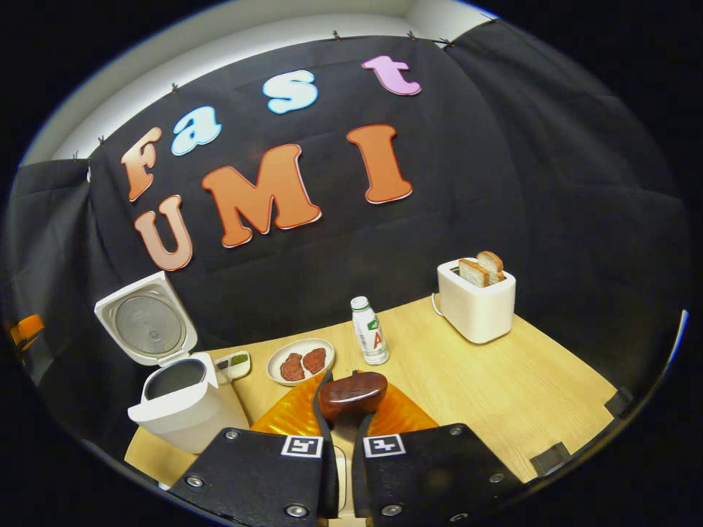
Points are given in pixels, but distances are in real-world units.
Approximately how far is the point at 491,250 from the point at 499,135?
538mm

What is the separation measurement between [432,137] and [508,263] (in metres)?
0.613

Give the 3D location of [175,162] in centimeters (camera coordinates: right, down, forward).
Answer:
(-62.8, -42.1, 59.0)

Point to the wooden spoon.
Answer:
[353, 394]

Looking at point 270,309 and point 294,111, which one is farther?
point 270,309

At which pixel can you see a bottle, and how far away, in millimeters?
(370, 331), 454 millimeters

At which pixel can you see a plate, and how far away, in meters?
[302, 361], 0.560 meters

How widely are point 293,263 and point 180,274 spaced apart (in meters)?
0.455

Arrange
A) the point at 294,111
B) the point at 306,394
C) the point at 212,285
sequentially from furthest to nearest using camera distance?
the point at 212,285 > the point at 294,111 > the point at 306,394

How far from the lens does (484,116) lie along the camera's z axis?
63.5 centimetres

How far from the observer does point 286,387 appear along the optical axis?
18.54 inches

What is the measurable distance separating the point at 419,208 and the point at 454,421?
26.25 inches

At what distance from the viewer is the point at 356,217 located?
71.2 centimetres

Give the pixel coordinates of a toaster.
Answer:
(476, 300)

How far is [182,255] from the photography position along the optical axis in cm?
69.1

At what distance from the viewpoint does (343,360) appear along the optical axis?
53.5 cm

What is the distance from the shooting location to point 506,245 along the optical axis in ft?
2.545

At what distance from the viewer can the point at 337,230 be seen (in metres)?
0.718

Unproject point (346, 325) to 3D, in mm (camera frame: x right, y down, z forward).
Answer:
(-14, 217, 701)

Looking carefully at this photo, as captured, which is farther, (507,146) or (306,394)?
(507,146)

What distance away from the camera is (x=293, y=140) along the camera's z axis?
623 mm
